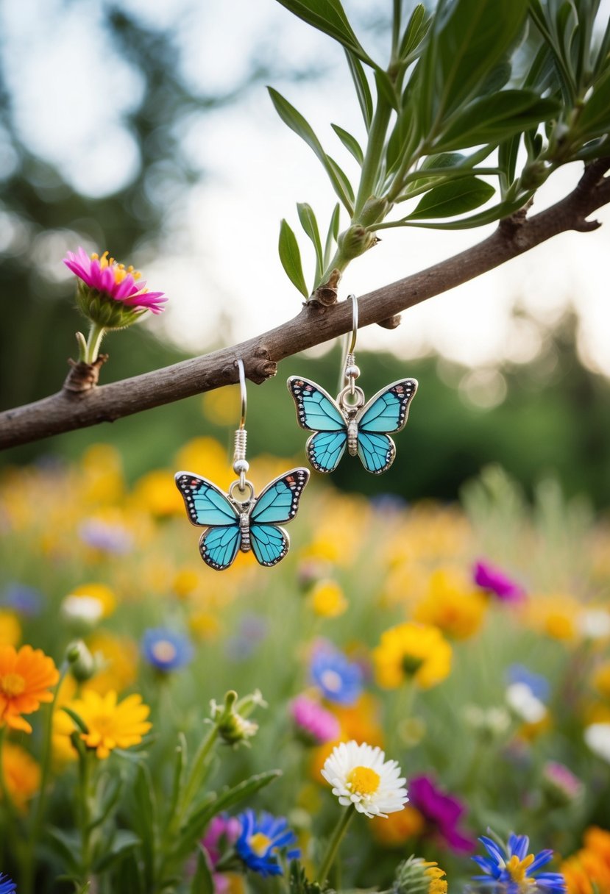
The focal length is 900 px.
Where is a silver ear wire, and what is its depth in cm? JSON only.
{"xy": [241, 431], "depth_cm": 16.1}
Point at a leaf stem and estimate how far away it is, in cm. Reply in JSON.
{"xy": [373, 156], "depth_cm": 14.3}
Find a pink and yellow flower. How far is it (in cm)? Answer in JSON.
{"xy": [115, 281], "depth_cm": 14.2}
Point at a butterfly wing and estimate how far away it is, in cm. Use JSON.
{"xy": [382, 423], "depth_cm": 16.4}
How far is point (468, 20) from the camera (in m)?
0.120
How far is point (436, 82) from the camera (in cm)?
12.8
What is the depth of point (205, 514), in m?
0.156
